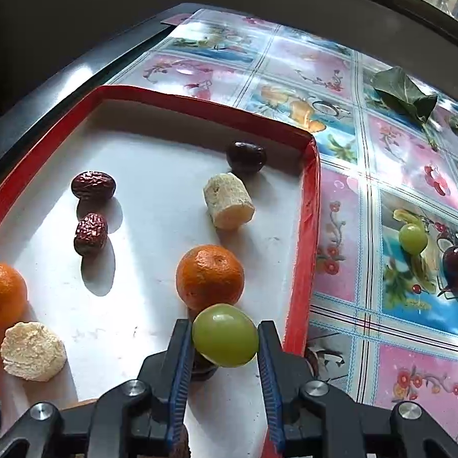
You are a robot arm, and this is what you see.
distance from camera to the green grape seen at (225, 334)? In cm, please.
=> 11.3 cm.
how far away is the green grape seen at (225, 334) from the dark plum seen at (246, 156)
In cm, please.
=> 15.0 cm.
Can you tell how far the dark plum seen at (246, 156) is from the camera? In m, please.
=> 0.224 m.
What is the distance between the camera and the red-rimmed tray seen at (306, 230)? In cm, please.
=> 19.6 cm.
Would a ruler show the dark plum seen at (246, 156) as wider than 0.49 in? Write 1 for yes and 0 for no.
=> 1
